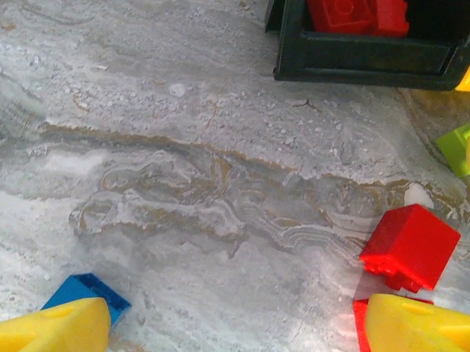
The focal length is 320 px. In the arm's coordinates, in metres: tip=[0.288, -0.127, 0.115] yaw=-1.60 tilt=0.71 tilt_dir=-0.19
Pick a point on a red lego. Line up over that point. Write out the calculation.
Red lego: pixel (409, 243)
Going straight down, the gripper lands at: (214, 294)
Offset right in the image ~ 0.107 m
Offset up in the image ~ 0.028 m
Image right, in the arm's axes = (cos(yaw), sin(yaw)) = (cos(-1.60), sin(-1.60)) = (-0.029, -1.000)
Image up, in the arm's axes = (-sin(yaw), cos(yaw)) = (1.000, -0.029)
Move = offset right * image right + offset up * image up = 0.107 * (-0.029, -1.000) + 0.028 * (1.000, -0.029) = (0.025, -0.108) m
Goal = tip + move = (0.288, -0.127) + (0.025, -0.108) = (0.313, -0.235) m
Length of the move = sqrt(0.025**2 + (-0.108)**2) = 0.111 m
Lined up already (within 0.02 m)? 0.111 >= 0.02, so no
